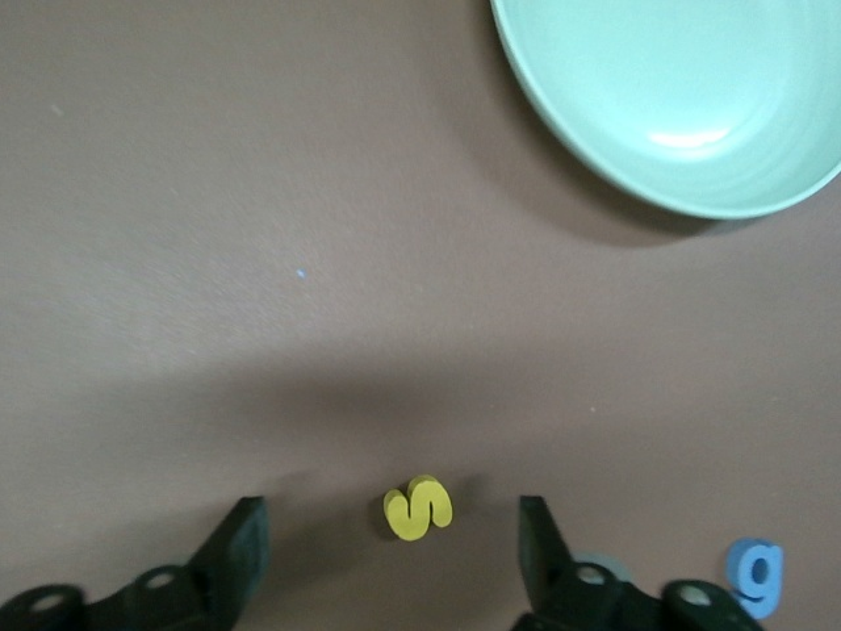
In the wrist camera image, the vertical offset of the blue plate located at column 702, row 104 from the gripper's pointing line is 0.158 meters up.
The lateral shift required before the jaws line up with the blue plate is 0.141 meters to the right.
Moving straight along its axis, the tool tip reaches the level of the blue plate after 0.089 meters.
